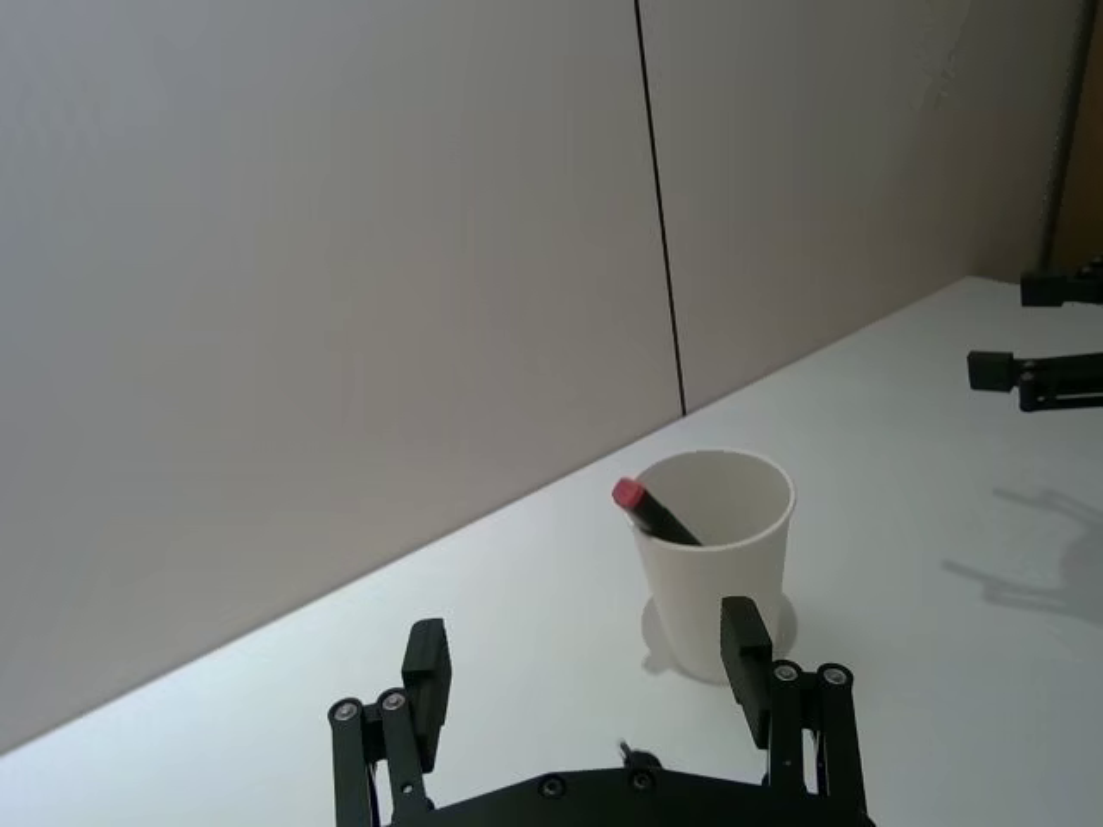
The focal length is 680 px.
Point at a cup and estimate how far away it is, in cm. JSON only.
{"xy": [733, 498], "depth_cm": 38.6}
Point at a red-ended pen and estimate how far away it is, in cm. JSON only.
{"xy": [652, 517], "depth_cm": 34.1}
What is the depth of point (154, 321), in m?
0.399
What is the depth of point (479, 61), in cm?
44.8
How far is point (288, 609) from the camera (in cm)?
49.9
